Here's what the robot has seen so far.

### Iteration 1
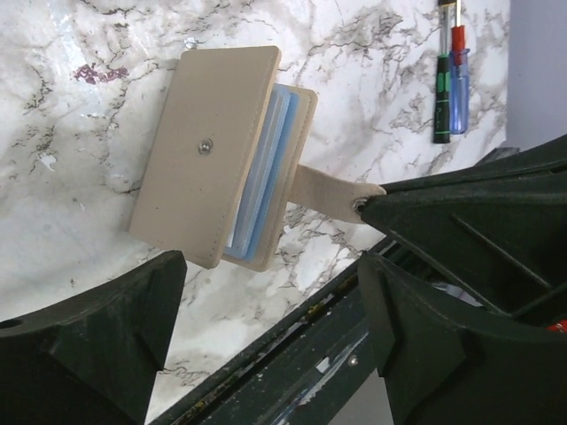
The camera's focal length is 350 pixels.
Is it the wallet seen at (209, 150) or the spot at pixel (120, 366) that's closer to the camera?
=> The spot at pixel (120, 366).

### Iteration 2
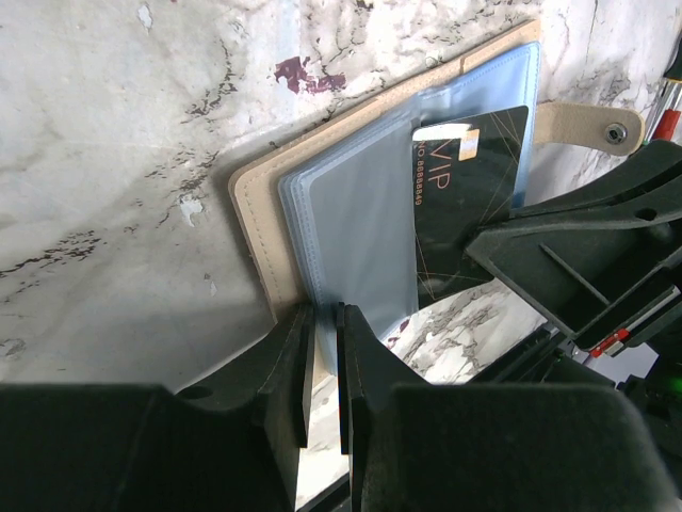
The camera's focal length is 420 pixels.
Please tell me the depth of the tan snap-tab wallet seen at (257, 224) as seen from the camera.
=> 12.2 cm.
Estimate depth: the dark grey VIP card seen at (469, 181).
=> 16.7 cm.
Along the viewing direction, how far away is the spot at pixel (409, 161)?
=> 14.9 cm.

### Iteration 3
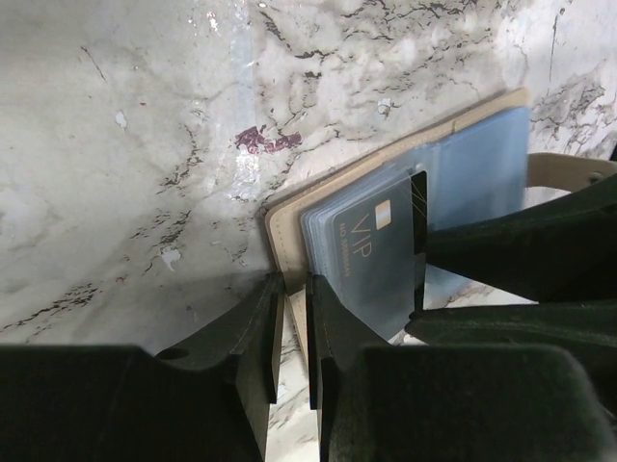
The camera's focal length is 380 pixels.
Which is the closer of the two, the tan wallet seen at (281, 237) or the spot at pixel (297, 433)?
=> The tan wallet seen at (281, 237).
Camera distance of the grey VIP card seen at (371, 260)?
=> 16.3 cm.
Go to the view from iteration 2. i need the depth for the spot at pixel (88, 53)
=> 8.3 cm.

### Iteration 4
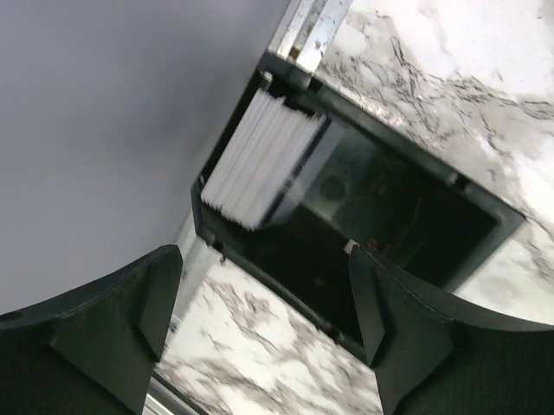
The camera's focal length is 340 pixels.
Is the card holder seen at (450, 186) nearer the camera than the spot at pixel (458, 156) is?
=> Yes.
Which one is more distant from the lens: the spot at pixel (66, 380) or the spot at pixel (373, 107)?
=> The spot at pixel (373, 107).

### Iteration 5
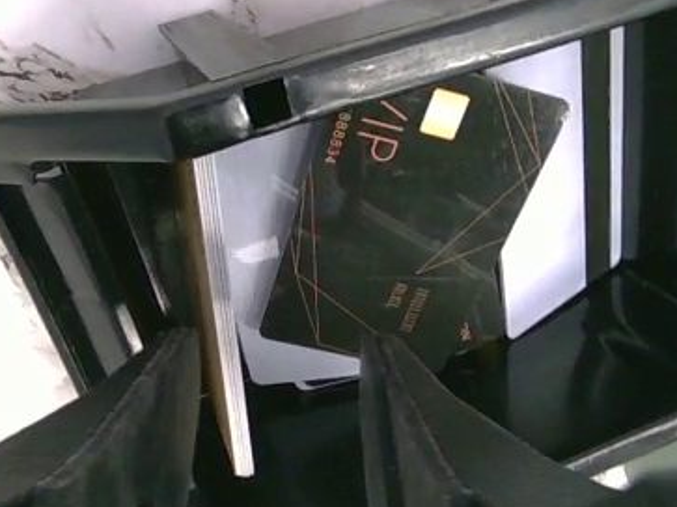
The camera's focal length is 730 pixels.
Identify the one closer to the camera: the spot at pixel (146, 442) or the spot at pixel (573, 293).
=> The spot at pixel (146, 442).
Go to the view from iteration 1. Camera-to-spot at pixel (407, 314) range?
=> 9.9 cm.
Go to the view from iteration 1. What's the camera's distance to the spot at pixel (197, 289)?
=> 23.3 cm.
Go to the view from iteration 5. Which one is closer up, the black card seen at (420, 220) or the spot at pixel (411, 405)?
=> The spot at pixel (411, 405).
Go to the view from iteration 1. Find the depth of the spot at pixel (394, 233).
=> 15.6 cm.
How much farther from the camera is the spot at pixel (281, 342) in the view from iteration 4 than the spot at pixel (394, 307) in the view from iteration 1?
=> 19.6 cm.
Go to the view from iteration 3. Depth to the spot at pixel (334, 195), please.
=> 14.9 cm.
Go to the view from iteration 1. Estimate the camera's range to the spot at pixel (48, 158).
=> 16.5 cm.
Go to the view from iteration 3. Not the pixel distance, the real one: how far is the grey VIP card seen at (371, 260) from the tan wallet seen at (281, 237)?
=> 4.5 cm.
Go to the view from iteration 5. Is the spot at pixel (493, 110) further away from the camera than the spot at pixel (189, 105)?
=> Yes.
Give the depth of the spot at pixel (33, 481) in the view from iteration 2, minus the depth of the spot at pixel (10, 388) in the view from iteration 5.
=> -17.4 cm.
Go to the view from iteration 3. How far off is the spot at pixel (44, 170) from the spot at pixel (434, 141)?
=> 15.4 cm.
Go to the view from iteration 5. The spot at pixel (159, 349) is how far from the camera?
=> 12.8 cm.
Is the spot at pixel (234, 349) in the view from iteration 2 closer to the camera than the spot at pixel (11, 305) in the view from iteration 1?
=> Yes.
